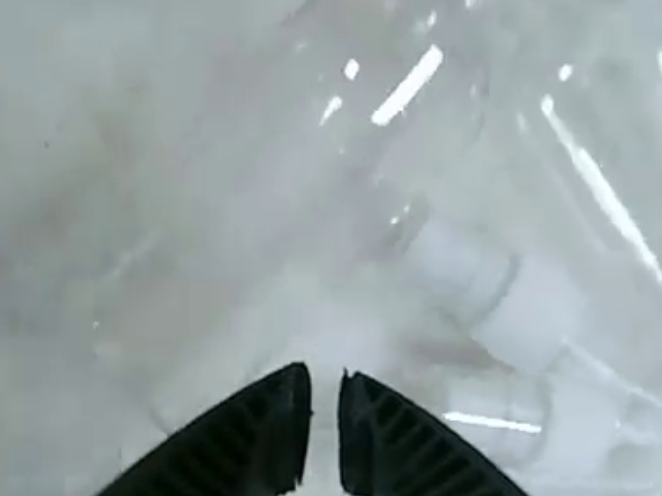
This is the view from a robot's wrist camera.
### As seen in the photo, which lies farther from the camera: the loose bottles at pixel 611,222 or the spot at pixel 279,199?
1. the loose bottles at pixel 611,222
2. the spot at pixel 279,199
1. the loose bottles at pixel 611,222

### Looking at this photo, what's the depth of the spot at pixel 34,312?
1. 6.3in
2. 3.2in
1. 6.3in

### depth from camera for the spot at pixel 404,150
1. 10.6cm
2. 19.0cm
2. 19.0cm

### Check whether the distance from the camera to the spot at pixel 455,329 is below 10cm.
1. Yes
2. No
2. No

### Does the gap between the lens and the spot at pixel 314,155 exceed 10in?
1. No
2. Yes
1. No

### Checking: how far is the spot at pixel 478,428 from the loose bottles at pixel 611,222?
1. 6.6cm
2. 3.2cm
1. 6.6cm

